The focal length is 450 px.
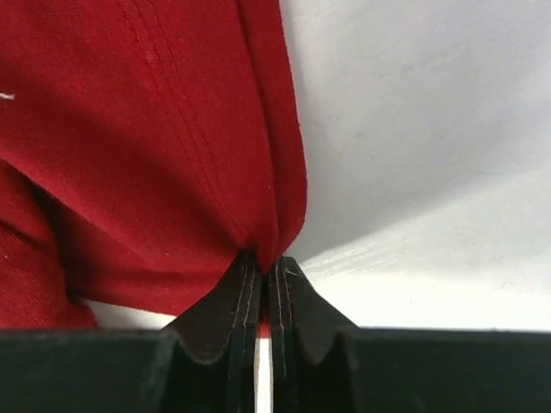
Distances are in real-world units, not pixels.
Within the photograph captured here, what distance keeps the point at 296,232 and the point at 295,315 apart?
0.162 feet

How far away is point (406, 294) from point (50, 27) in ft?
0.45

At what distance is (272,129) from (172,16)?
1.43 inches

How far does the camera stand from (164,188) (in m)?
0.13

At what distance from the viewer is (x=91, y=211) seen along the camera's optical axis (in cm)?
12.6

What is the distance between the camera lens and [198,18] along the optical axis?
0.10 metres

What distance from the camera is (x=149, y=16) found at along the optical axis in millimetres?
97

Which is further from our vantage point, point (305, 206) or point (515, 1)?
point (305, 206)

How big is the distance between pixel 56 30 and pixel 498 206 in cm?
12.8

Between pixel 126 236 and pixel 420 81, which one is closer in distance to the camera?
pixel 420 81

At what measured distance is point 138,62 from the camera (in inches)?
4.10

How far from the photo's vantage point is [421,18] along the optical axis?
97mm

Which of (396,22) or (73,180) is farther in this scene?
(73,180)

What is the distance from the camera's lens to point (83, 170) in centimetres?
12.0

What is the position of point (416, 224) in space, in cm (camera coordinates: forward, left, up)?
(14.0, -4.3, -0.6)

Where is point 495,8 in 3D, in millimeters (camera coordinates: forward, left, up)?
(95, -48, 43)

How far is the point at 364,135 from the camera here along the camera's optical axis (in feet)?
0.39
